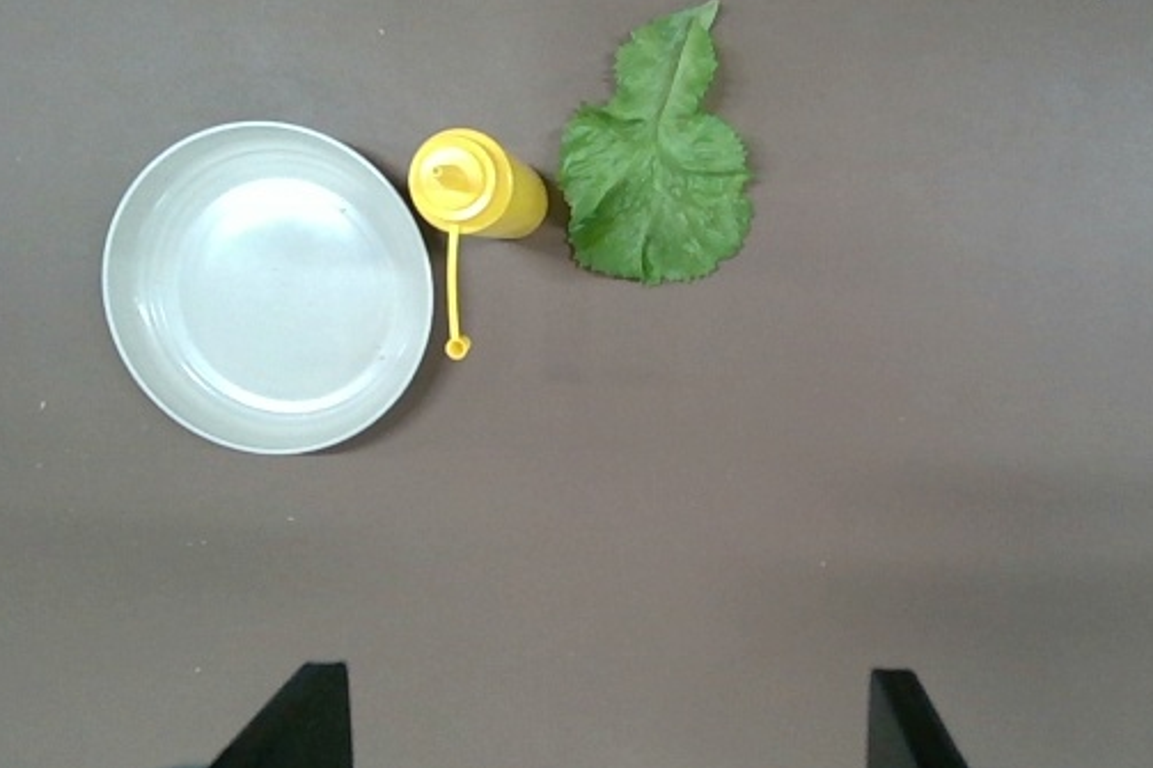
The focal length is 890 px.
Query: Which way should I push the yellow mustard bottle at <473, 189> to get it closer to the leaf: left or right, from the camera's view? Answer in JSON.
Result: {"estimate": "right"}
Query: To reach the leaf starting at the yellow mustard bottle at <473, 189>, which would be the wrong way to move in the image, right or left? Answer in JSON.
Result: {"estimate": "left"}
